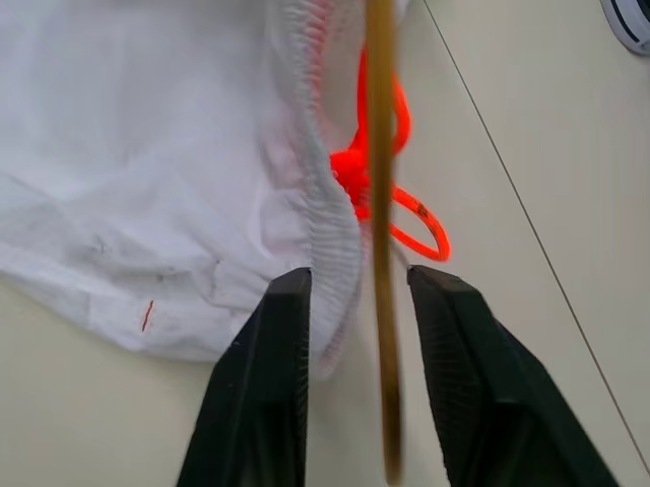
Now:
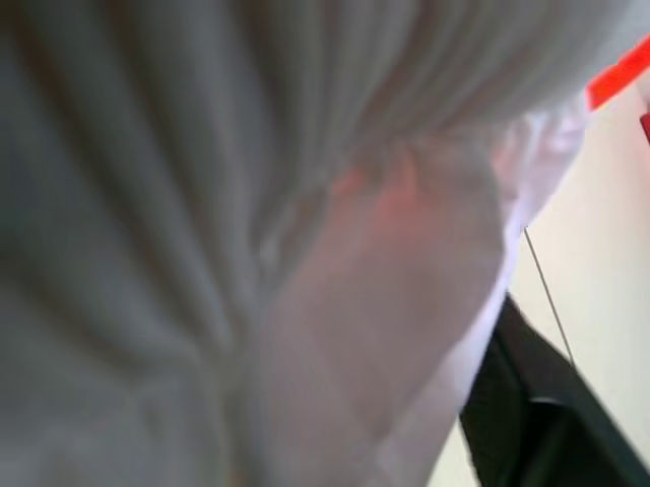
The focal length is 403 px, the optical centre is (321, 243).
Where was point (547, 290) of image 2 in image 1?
[596, 374]
